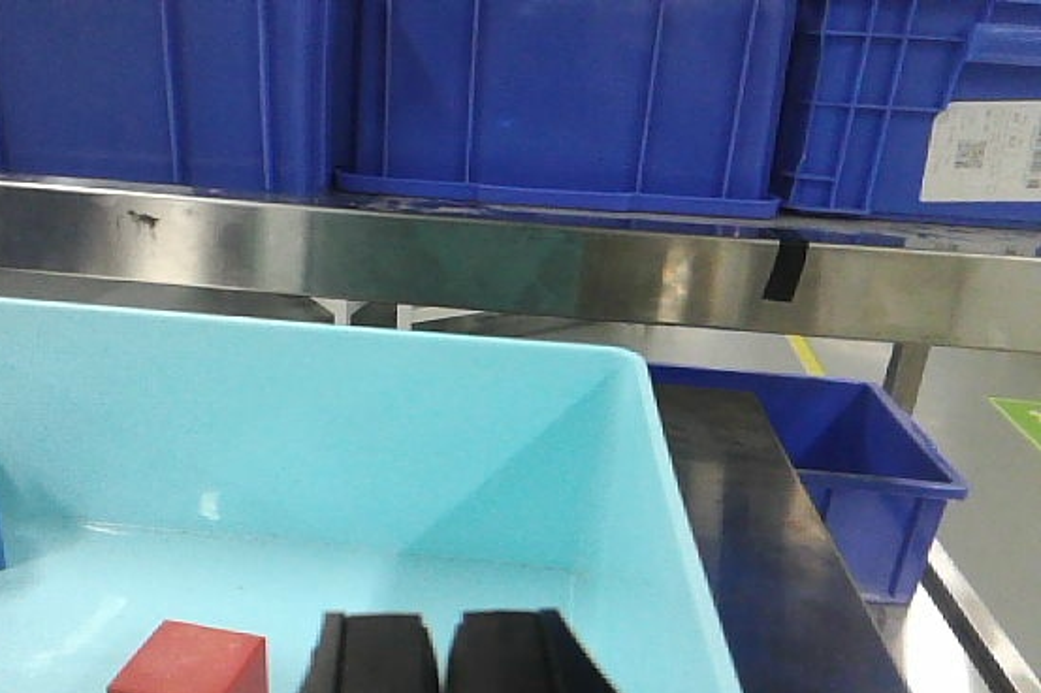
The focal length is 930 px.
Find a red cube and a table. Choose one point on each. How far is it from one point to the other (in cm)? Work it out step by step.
Red cube: pixel (189, 684), depth ≈ 26.8 cm
Table: pixel (778, 643), depth ≈ 37.1 cm
Offset across the image ≈ 20.6 cm
Depth offset = 37.1 − 26.8 = 10.3 cm
Straight-line distance = √(offset across the image² + depth offset²) = √(20.6² + 10.3²) = 23.0 cm
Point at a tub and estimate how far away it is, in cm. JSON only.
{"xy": [403, 454], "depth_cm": 38.3}
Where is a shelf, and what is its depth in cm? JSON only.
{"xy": [496, 255], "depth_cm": 57.7}
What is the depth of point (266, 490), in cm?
39.8
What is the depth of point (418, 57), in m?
0.72
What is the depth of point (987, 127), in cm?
70.3
